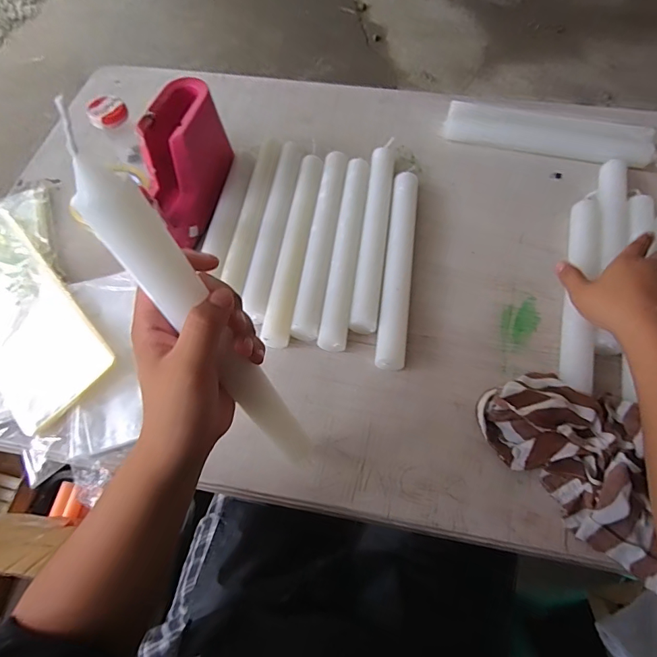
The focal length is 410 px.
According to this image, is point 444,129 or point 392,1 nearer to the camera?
point 444,129

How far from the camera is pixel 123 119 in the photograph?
55.0 cm

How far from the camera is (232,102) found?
62.5 centimetres

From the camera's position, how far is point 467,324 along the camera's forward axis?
0.436 metres

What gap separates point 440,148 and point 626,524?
0.475m

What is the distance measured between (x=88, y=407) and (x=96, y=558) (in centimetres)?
18.2

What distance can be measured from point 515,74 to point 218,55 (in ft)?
4.085

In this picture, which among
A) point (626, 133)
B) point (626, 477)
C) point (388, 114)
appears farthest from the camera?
point (388, 114)

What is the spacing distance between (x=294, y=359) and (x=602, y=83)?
2.023m

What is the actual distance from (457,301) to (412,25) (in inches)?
78.04

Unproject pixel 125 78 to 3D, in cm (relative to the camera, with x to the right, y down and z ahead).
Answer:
(-30.8, -37.6, 68.7)

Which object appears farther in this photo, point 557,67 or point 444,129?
point 557,67

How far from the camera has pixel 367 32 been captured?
6.255 ft

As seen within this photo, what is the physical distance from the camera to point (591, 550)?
1.063 feet

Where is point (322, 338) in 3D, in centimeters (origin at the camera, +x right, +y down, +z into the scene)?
(-0.5, 1.3, 41.6)

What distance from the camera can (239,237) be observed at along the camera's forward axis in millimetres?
487

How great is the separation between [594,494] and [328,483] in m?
0.233

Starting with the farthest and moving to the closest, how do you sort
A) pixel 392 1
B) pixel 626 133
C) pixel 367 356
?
pixel 392 1 > pixel 626 133 > pixel 367 356

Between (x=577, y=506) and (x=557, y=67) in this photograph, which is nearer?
(x=577, y=506)

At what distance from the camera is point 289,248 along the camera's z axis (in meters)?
0.474

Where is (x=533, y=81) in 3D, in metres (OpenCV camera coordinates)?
(0.837, -0.993, 1.728)

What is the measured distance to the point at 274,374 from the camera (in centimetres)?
42.1

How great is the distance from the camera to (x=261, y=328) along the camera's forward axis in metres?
0.429
